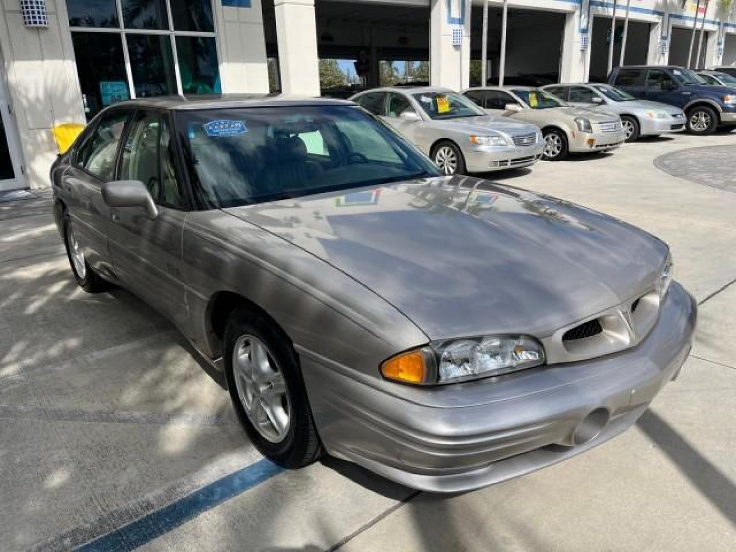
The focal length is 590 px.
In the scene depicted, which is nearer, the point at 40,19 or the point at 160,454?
the point at 160,454

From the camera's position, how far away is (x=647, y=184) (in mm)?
8734

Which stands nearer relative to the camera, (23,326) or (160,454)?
(160,454)

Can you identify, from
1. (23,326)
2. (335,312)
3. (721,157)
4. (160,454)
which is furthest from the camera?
(721,157)

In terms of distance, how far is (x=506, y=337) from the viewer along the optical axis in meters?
1.96

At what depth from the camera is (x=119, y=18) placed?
35.2ft

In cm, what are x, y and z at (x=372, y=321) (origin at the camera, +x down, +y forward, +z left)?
(15, 195, -1)

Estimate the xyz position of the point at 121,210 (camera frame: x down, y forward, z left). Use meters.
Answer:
(-0.38, 3.47, 1.45)

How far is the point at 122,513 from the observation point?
2312 mm

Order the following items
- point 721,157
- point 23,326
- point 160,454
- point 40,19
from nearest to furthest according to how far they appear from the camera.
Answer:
point 160,454 → point 23,326 → point 40,19 → point 721,157

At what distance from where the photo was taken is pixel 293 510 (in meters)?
2.31

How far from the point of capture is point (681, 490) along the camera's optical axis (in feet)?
7.66

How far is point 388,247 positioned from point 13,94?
985 cm

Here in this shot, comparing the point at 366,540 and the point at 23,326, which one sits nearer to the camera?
the point at 366,540

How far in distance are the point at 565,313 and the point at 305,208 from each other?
1316mm

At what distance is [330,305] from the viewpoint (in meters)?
2.05

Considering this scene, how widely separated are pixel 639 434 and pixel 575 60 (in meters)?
20.9

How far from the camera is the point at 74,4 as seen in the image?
1021 cm

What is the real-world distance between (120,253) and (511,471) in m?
2.67

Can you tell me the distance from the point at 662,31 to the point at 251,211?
94.5 feet

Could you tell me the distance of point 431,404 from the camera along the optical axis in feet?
6.11

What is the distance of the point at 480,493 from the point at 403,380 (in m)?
0.77

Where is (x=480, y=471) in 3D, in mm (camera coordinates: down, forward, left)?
(645, 1943, -372)
